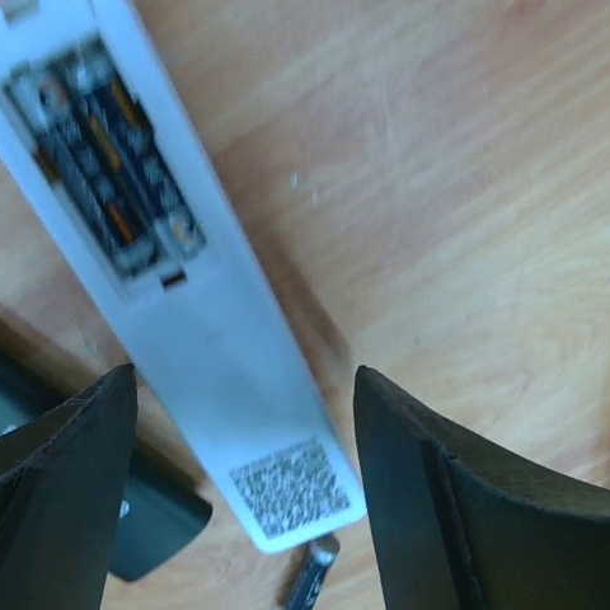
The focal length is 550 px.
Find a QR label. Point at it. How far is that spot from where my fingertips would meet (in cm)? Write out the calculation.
Where the fingertips would meet: pixel (243, 374), depth ~ 14.9 cm
QR label: pixel (292, 494), depth ~ 14.8 cm
Ahead = object depth - fingertip depth = 14.8 - 14.9 = -0.1 cm
Right of the fingertips ~ 1.3 cm
Down from the fingertips ~ 3.3 cm
Total distance = sqrt(ahead**2 + right**2 + down**2) = sqrt((-0.1)**2 + 1.3**2 + 3.3**2) = 3.5 cm
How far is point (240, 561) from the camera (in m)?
0.19
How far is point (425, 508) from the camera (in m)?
0.09
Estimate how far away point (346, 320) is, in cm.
15.1
